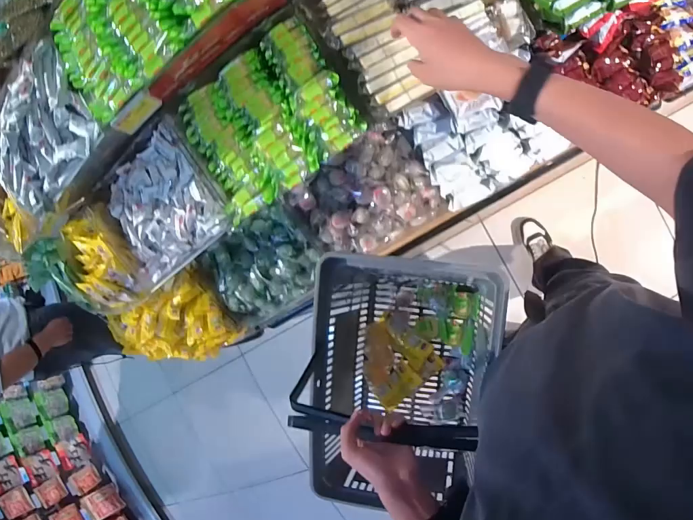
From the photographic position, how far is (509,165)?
769 mm

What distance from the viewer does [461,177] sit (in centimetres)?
80.3

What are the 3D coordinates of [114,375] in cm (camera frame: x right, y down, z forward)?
(-139.4, 66.3, 210.4)

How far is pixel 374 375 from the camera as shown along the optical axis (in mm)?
931

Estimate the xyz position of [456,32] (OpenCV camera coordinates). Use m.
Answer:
(0.111, -0.254, 0.404)

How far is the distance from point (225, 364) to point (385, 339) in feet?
4.048

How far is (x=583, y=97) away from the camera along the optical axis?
0.320 metres

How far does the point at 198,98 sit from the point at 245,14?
0.616ft

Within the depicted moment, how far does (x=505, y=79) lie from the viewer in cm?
36.5

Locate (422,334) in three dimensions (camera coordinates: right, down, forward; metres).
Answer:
(0.162, 0.163, 0.889)

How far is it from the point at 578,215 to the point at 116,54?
1.479m

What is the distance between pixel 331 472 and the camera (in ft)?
2.465

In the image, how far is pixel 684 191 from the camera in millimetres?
245

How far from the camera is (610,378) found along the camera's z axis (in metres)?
0.239

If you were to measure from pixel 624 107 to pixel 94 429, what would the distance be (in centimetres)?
282.6

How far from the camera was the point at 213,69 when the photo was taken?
651 mm
